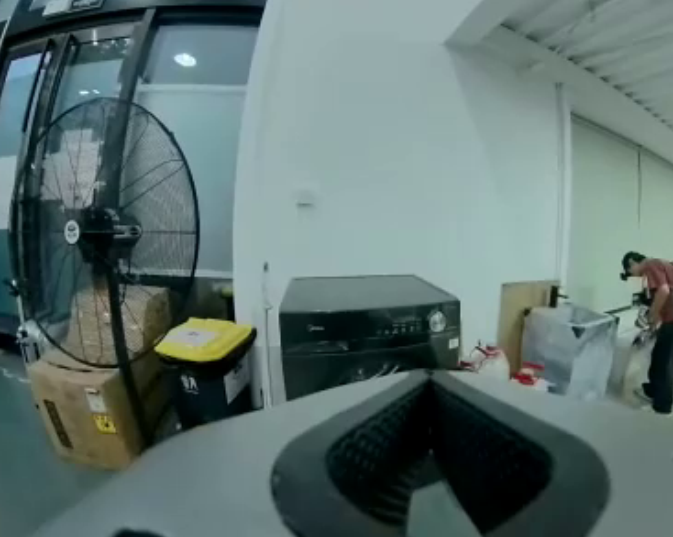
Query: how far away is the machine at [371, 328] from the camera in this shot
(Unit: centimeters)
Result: 85.5 centimeters
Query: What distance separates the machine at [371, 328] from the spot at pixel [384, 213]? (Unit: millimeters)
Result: 884 millimeters
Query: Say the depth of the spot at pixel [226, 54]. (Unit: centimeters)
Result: 163.5 centimeters
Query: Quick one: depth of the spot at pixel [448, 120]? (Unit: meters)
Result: 1.499 meters
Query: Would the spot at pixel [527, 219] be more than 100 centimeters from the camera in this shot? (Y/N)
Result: Y
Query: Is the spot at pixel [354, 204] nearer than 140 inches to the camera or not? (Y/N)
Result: Y
